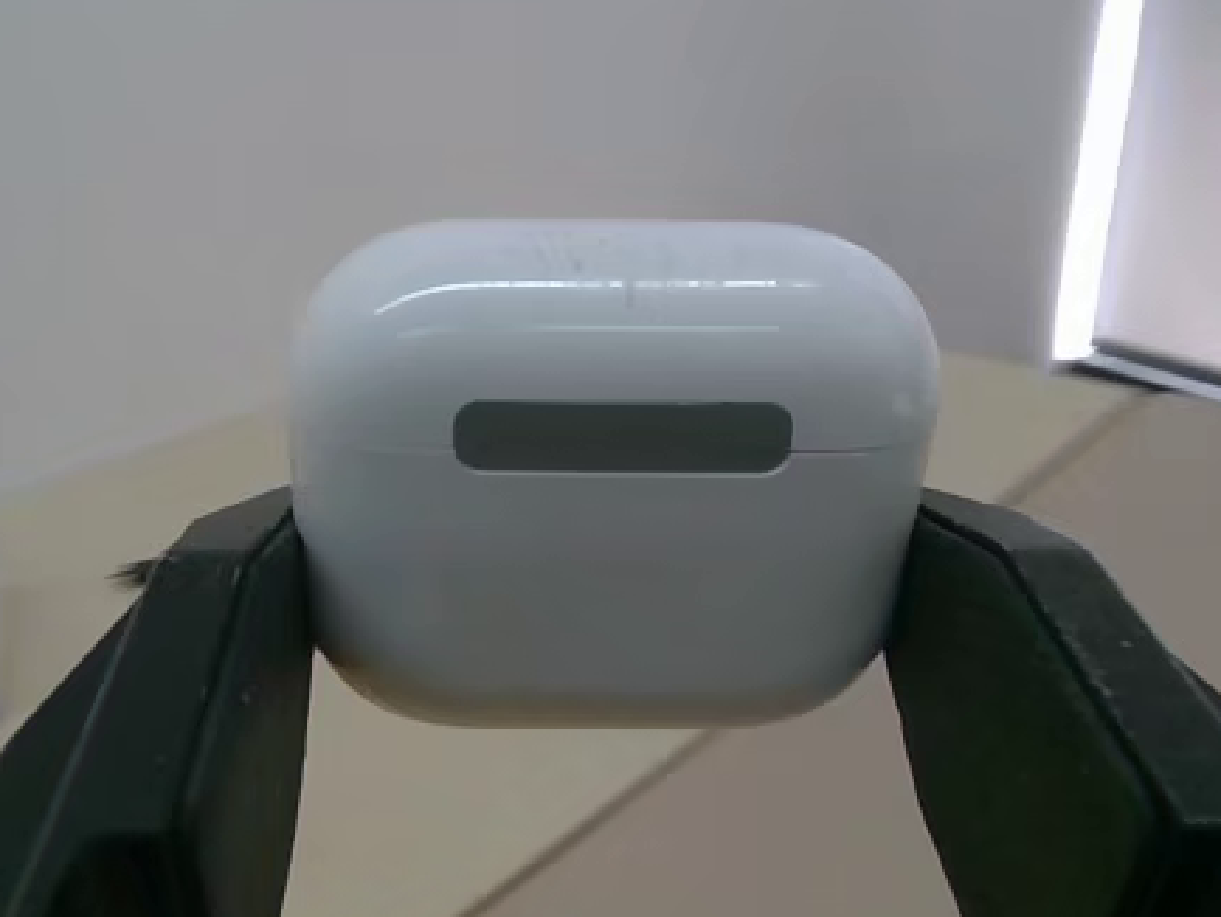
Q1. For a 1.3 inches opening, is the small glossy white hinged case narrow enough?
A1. No.

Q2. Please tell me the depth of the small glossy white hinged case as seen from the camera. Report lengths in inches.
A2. 3.3 inches.

